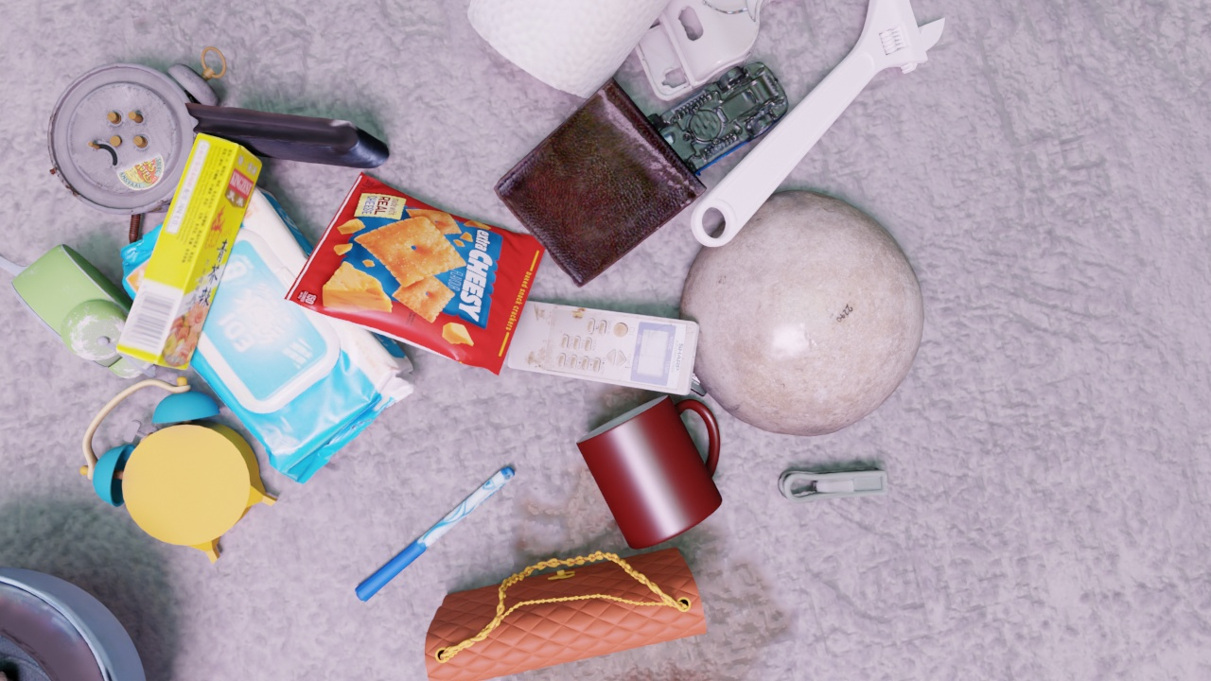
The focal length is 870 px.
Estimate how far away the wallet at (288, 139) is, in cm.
59.6
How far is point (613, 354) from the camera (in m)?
0.607
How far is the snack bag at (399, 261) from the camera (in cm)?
59.8
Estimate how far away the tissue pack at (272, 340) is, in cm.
60.5
